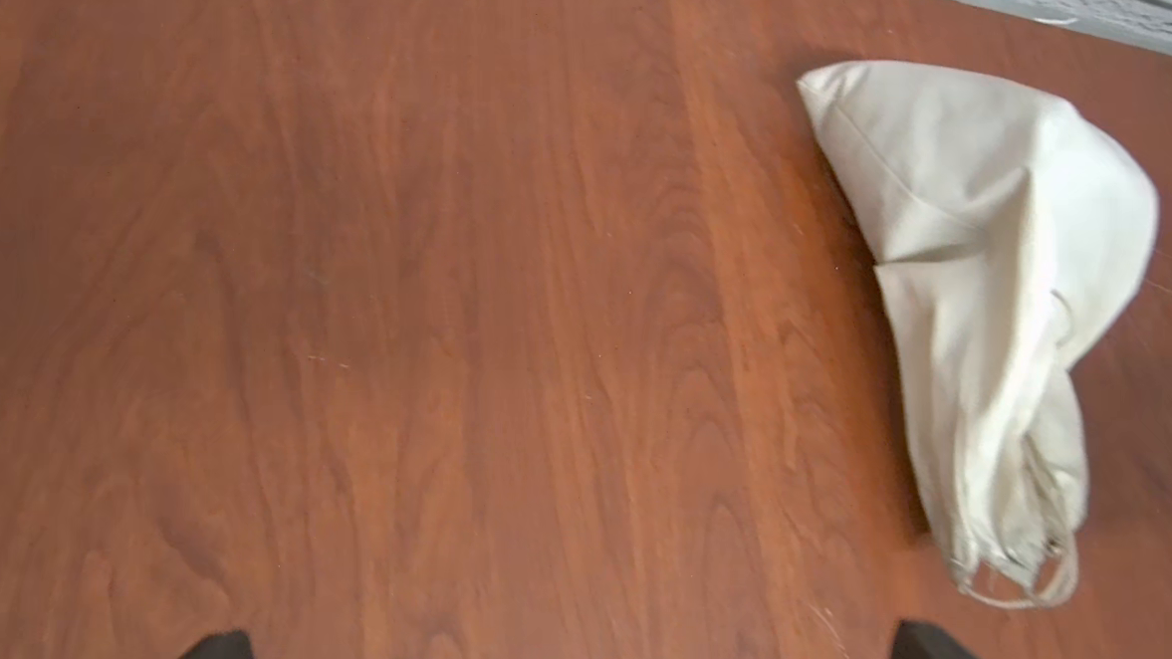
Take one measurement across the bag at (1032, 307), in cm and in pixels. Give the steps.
True span: about 13.7 cm
Endpoints: (896, 348), (1143, 275)
Span in pixels = sqrt((1143 - 896)^2 + (348 - 275)^2) = 258 px
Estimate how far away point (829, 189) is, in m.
0.418
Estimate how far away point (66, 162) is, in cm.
28.0
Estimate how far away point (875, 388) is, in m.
0.373
